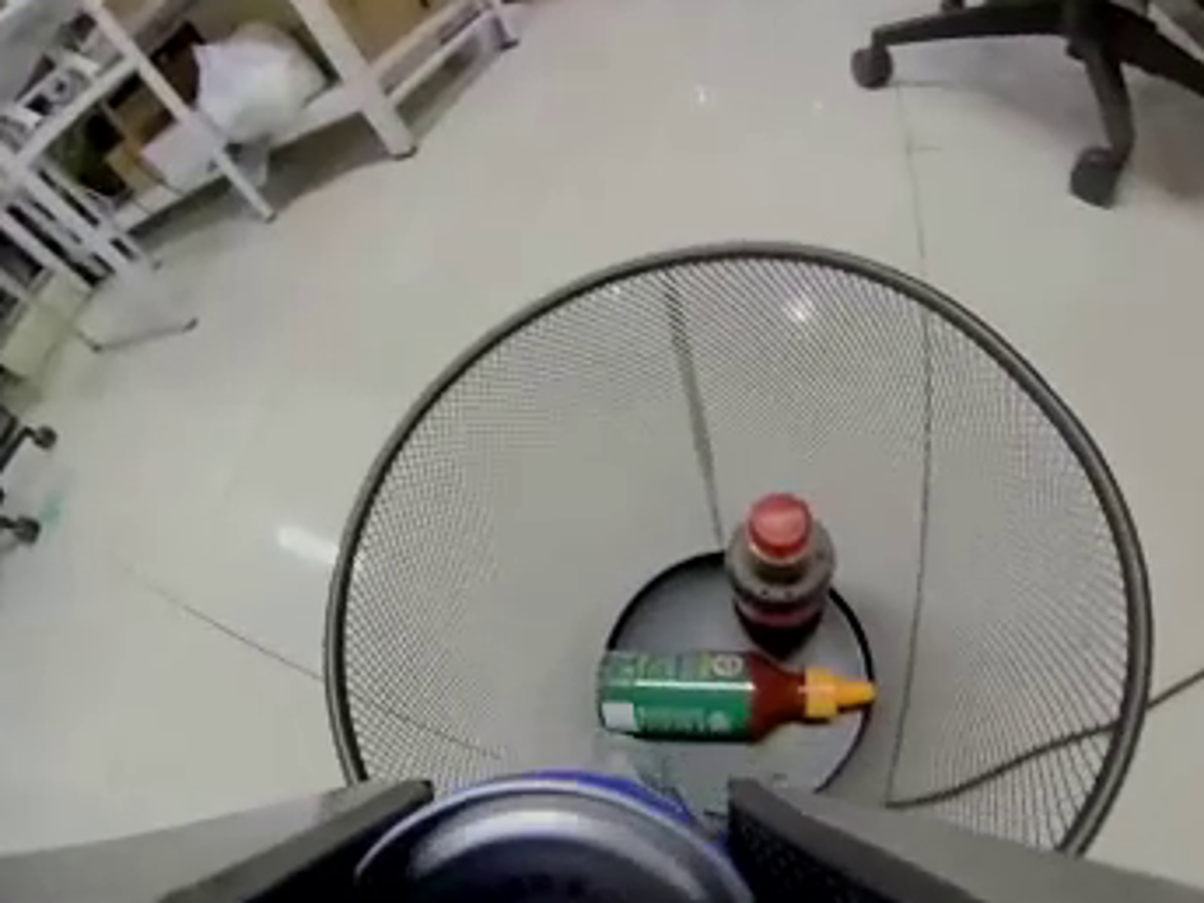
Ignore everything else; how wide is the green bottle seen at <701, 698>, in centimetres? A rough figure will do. I'd put it at 6 cm.
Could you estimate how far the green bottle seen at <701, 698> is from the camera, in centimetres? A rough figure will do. Around 32 cm.
